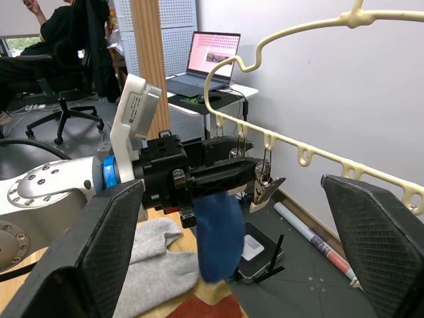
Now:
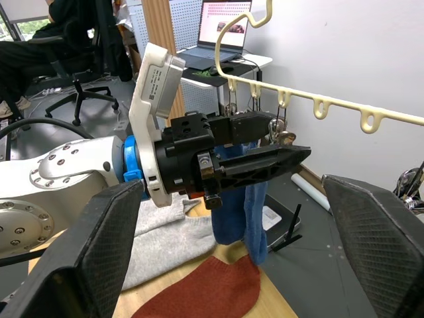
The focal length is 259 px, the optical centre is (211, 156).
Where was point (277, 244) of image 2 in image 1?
[259, 276]
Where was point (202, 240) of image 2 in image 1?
[183, 278]
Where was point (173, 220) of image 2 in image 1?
[154, 254]
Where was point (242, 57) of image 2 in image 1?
[229, 87]
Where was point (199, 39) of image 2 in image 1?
[188, 67]
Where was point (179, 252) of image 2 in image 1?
[158, 290]
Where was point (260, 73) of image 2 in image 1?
[246, 104]
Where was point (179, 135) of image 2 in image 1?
moved
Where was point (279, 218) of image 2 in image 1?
[262, 248]
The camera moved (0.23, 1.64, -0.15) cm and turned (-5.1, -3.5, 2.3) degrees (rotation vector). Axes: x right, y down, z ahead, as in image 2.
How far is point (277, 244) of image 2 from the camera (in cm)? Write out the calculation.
In image 1: (259, 276)
Lens distortion: small
Without the rotation = (259, 276) rotated by (5.1, 3.5, -2.3) degrees = (278, 248)
Shift in y = 248 - 244 = 4 px, too small to triangulate
Depth ≈ 101.3 cm
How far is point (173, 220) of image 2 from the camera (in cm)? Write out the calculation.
In image 1: (154, 254)
Lens distortion: small
Without the rotation = (154, 254) rotated by (5.1, 3.5, -2.3) degrees = (175, 229)
Shift in y = 229 - 220 = 9 px, too small to triangulate
Depth ≈ 41.7 cm
